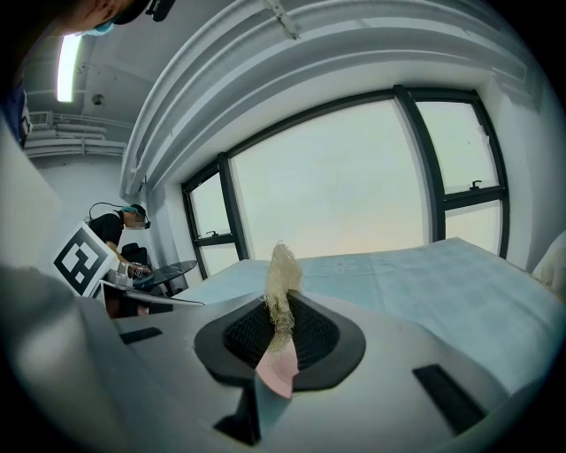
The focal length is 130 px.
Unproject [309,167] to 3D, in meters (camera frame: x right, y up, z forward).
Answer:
(0.208, 0.454, 0.998)

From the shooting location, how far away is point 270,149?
3.636 feet

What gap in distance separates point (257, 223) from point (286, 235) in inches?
12.73

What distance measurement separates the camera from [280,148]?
3.503ft

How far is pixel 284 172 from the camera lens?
1.092 metres

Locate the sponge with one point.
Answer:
(283, 265)

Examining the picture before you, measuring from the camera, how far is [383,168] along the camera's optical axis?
2.528 feet

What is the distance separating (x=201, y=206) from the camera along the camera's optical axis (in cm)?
158.3

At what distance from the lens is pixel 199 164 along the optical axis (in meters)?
1.283

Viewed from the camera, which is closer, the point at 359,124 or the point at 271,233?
the point at 359,124

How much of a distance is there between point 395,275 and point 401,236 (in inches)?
25.31

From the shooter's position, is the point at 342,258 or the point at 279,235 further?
the point at 279,235

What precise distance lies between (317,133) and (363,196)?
61.0 centimetres

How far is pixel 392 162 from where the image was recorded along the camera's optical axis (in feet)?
2.405

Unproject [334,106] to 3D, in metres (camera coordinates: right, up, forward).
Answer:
(0.396, 0.902, 0.778)

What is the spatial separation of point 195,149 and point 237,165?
45.2 cm

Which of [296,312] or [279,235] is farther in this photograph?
[279,235]

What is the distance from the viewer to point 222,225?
145.7 cm
